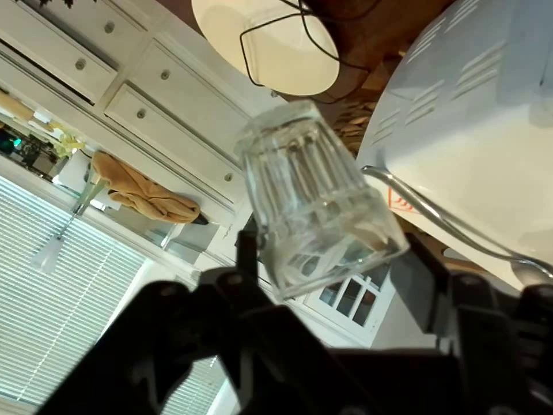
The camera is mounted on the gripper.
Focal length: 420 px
Need depth of the point at (182, 171) from the camera.
1.66 metres

How far is the point at (169, 55) from where the picture was taken?
1.59 metres

Estimate the real-world distance between the curved metal utensil seen at (442, 218) and the point at (397, 116).
0.09 metres

Compare the point at (54, 33) with the point at (368, 317): which one is closer to the camera?
the point at (54, 33)

Quick one: depth of the curved metal utensil seen at (442, 218)?
0.34 metres

Is it the point at (397, 116) or the point at (73, 204) that's farther from the camera?
the point at (73, 204)

